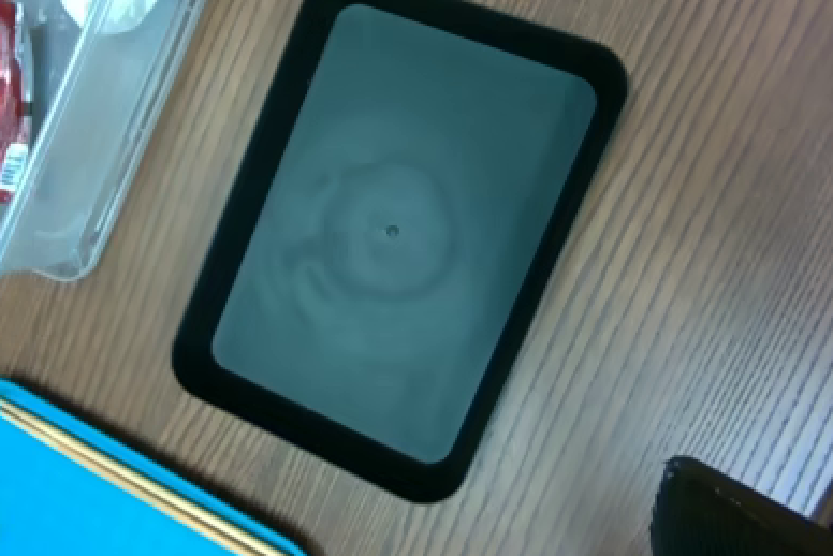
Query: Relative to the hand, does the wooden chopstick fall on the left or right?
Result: left
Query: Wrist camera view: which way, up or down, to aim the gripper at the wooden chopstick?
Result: down
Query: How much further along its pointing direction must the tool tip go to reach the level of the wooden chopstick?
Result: 26.8 centimetres
